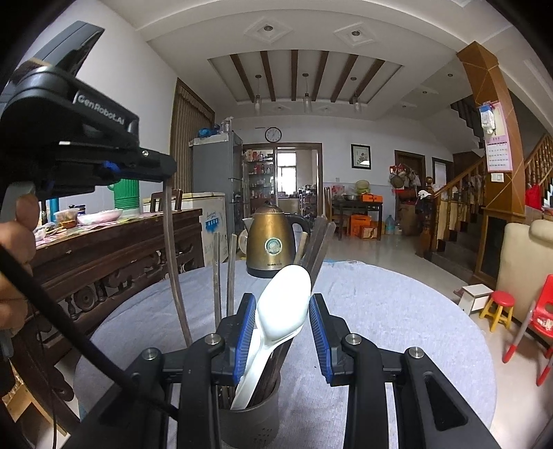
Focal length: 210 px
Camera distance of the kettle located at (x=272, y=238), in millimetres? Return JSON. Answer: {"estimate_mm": 609}
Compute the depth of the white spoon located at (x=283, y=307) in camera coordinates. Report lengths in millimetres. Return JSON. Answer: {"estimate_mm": 125}
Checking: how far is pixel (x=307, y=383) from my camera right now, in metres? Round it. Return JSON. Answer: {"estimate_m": 0.23}
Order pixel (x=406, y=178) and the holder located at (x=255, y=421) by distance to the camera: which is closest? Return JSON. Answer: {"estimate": "holder located at (x=255, y=421)"}
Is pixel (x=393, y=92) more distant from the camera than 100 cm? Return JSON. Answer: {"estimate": true}
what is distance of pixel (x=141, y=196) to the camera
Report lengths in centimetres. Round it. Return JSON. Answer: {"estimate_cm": 169}
